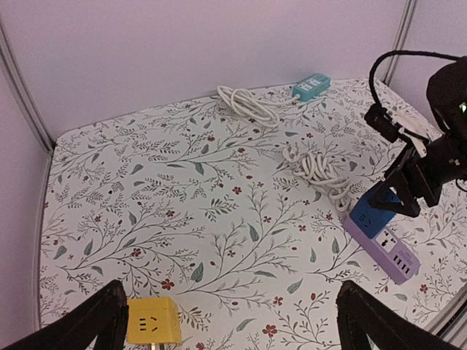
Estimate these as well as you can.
Q1. How far should the fingers shift up or down, in the wrist frame, to be in line with the yellow cube plug?
A1. 17.9 cm down

Q2. In which direction and by how much should the end effector translate sideways to align with the yellow cube plug?
A2. 9.4 cm to the left

Q3. In order to align with the purple power strip, should the arm translate left or right?
A3. right

Q4. How much farther forward along the gripper's axis is the yellow cube plug than the fingertips?
A4. 9.4 cm

